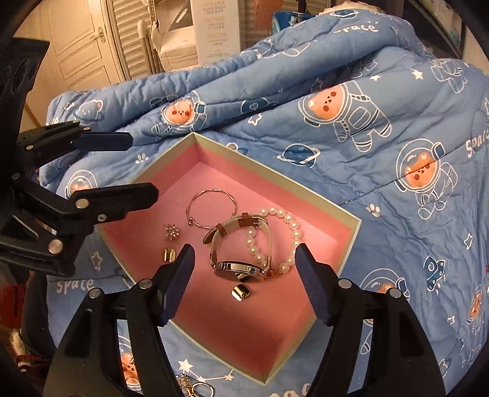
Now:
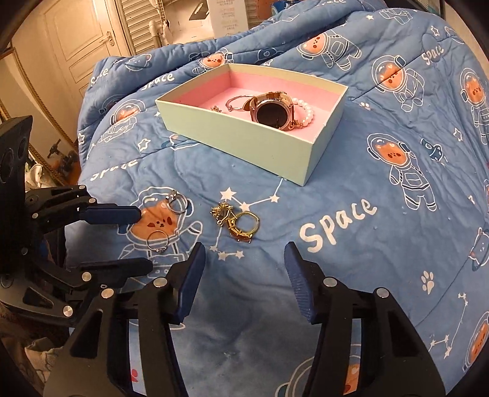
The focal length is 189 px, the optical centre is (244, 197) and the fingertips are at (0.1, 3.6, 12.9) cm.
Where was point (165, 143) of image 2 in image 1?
[117, 269]
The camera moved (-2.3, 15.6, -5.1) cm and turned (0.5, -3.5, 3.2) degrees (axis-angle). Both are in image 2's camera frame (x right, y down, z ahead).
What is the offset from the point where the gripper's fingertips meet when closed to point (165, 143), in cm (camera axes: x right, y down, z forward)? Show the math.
Match in image 1: (117, 269)
Lens distortion: too large to triangulate
Depth by eye: about 21.6 cm
Right of the camera: about -9.9 cm
Down from the camera: about -6.7 cm
From the fingertips = (right, down, depth) - fingertips = (-9.9, -6.7, 21.6) - (0.1, 3.6, 12.9) = (-10.0, -10.3, 8.7) cm
Between the fingers? no
